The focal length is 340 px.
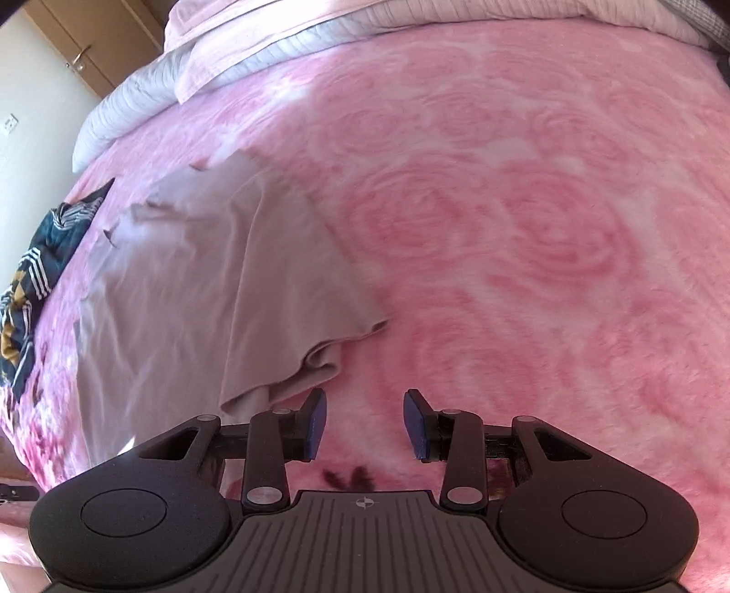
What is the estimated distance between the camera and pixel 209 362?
23.4 centimetres

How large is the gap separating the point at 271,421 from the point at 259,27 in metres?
0.708

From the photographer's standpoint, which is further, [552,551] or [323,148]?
[323,148]

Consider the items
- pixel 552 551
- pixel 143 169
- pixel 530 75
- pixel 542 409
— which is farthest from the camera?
pixel 143 169

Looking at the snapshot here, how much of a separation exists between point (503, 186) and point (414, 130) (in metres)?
0.133

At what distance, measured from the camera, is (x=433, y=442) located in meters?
0.091

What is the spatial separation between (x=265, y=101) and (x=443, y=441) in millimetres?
599

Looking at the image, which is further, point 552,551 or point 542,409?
point 542,409

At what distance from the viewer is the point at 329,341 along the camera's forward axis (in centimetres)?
21.1

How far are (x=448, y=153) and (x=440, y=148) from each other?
0.042ft

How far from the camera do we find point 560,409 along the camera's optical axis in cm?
15.7

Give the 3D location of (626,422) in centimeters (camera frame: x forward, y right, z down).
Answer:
(13.6, 15.3, 6.5)

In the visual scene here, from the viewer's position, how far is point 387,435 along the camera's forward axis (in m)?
0.187

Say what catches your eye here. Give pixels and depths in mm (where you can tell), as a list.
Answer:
- pale beige garment (196, 292)
- dark patterned garment (32, 283)
- wooden door (91, 41)
- pink rose-patterned blanket (501, 228): 229 mm

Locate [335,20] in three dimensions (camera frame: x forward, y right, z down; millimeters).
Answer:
(459, -38, -539)

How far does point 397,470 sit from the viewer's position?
17.4cm

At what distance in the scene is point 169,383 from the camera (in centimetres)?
23.3

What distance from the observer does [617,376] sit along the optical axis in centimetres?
15.0
